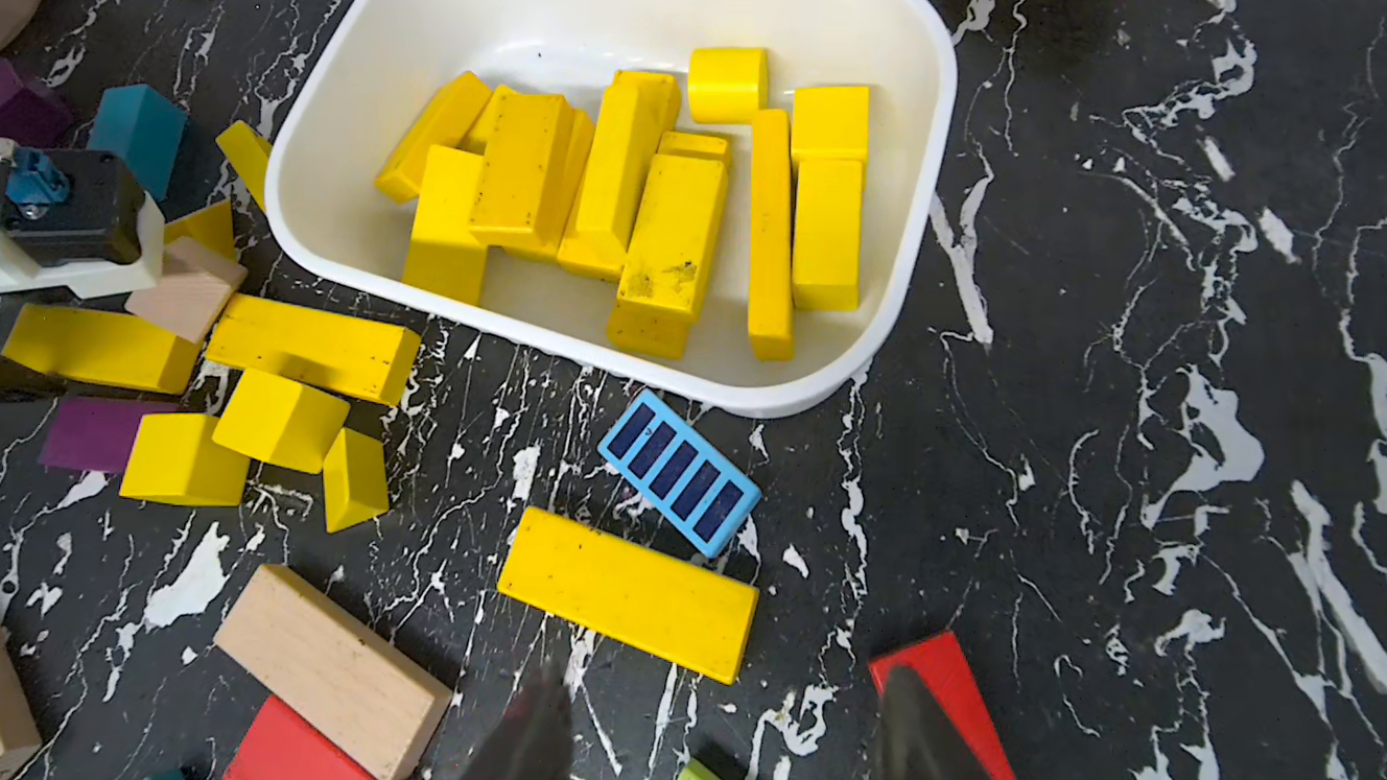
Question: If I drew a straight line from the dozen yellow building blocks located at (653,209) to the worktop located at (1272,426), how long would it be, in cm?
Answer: 23.6 cm

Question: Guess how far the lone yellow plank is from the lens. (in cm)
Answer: 24.6 cm

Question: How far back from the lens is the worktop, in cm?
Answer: 24.7 cm

